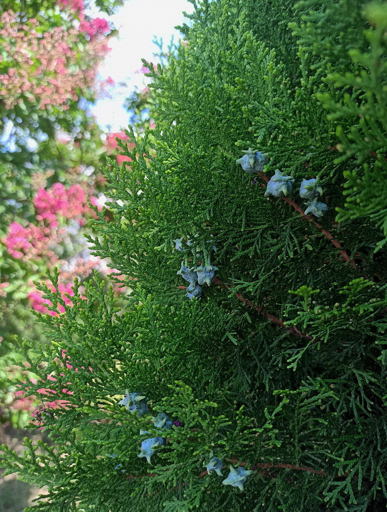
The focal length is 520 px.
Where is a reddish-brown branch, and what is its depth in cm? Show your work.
Pixel: (243, 465)
Edges: (125, 477), (321, 469)
Span in pixels = √((321 − 125)² + (477 − 469)²) = 196 px
Actual span ≈ 12.4 cm
Distance from the camera = focal length × actual span ÷ span in pixels = 520 × 12.4 ÷ 196 = 32.9 cm
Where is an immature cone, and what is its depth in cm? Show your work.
Pixel: (253, 161)
Edges: (236, 162), (268, 159)
Span in pixels = √((268 − 236)² + (162 − 159)²) = 32 px
Actual span ≈ 1.9 cm
Distance from the camera = focal length × actual span ÷ span in pixels = 520 × 1.9 ÷ 32 = 30.9 cm
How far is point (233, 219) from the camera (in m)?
0.347
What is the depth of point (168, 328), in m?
0.316
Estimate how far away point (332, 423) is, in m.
0.333
